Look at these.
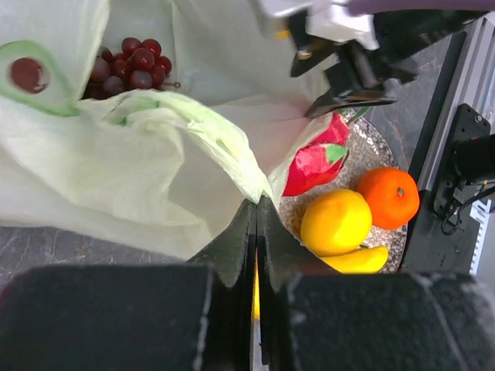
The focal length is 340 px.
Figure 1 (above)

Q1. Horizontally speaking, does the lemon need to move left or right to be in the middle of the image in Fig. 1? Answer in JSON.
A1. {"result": "left"}

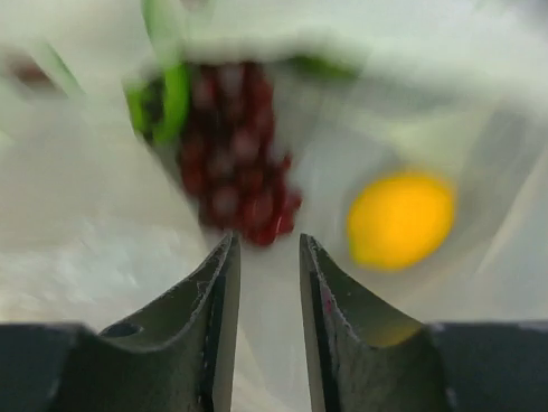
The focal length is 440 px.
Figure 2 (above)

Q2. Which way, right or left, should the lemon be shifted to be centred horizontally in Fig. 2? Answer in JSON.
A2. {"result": "left"}

